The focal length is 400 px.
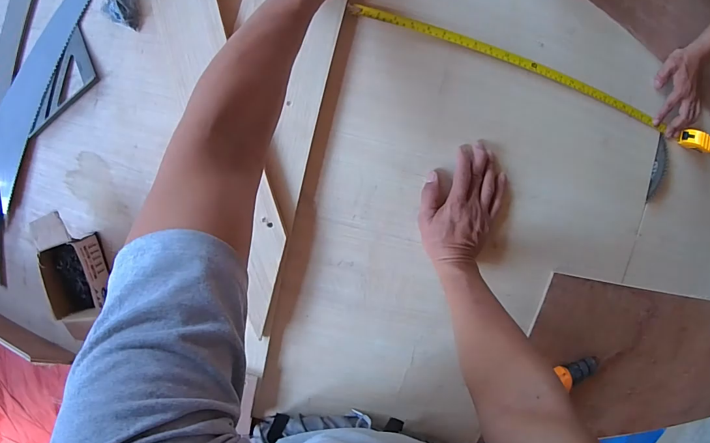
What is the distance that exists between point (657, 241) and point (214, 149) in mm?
802

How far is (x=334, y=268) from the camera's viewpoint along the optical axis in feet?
2.019

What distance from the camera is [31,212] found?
567mm

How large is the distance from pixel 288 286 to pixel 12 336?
760 mm

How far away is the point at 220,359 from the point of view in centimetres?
21.2

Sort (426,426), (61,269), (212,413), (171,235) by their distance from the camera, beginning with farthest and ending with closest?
(426,426)
(61,269)
(171,235)
(212,413)

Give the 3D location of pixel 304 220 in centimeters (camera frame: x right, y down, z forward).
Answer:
(-7.4, -0.1, 59.4)

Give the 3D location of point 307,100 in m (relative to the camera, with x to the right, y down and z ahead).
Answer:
(-0.065, -0.167, 0.538)

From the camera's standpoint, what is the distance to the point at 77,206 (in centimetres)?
57.4

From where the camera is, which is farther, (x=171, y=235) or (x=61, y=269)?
(x=61, y=269)

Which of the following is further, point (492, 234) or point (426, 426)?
point (426, 426)

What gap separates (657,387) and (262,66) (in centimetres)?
107.9

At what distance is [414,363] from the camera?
2.172ft

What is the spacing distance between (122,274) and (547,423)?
0.363m

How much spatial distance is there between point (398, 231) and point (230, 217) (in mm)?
375

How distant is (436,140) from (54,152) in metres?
0.646

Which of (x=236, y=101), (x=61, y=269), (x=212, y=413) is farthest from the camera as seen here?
(x=61, y=269)

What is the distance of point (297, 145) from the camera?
551 mm

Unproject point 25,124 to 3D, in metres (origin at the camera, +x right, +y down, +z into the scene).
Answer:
(-0.586, -0.158, 0.520)

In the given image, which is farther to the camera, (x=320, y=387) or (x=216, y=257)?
(x=320, y=387)

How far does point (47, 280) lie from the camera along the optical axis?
540 millimetres

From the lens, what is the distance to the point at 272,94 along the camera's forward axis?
362 millimetres

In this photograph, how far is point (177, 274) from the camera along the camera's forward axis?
8.54 inches
